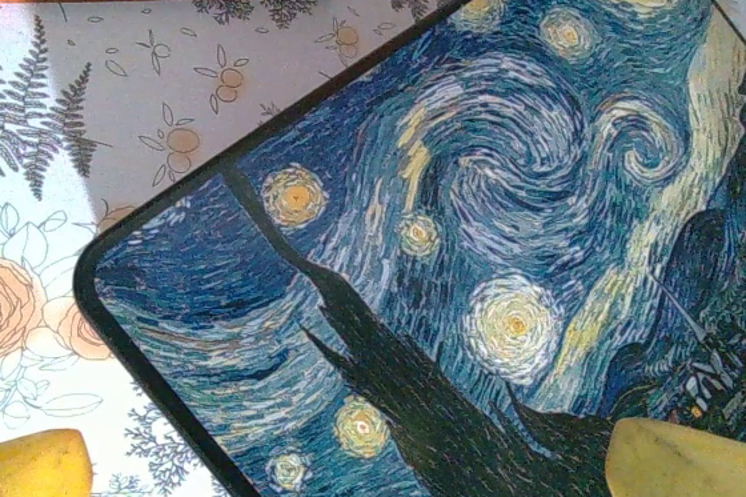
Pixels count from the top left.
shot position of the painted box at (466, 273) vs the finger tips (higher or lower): higher
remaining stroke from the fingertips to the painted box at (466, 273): 64 mm
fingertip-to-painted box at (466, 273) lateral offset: 35 mm to the right
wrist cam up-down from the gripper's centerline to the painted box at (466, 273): 3 mm up
